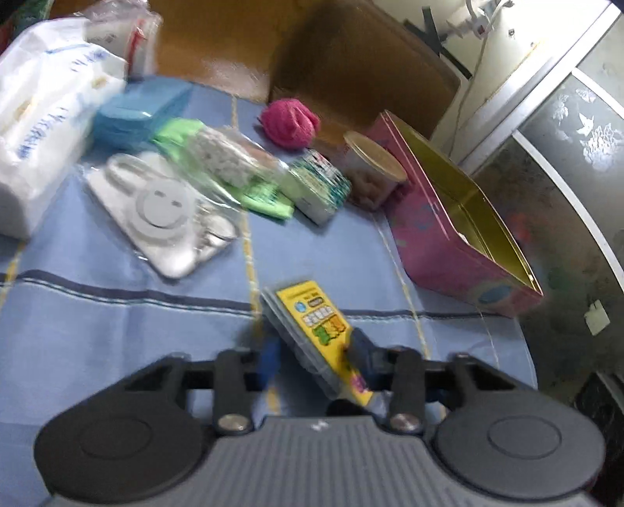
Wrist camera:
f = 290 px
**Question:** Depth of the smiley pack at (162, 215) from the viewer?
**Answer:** 15.6 cm

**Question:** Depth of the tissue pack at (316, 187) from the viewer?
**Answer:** 24.1 cm

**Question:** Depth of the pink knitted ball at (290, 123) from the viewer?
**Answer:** 28.6 cm

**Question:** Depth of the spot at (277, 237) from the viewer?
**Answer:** 21.9 cm

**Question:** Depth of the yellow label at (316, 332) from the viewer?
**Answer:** 14.8 cm

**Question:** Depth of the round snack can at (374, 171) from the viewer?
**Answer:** 29.0 cm

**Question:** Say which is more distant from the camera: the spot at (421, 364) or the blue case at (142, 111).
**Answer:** the blue case at (142, 111)

